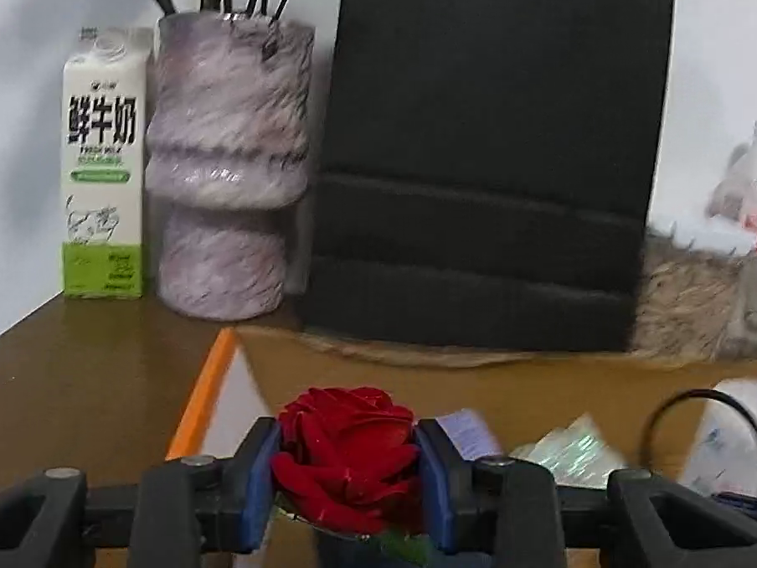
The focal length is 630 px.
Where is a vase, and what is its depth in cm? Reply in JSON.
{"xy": [226, 140], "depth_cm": 44.3}
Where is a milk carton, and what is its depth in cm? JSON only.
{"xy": [105, 72], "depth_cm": 46.6}
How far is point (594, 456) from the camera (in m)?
0.25
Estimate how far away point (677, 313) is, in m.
0.47
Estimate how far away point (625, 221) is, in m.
0.45
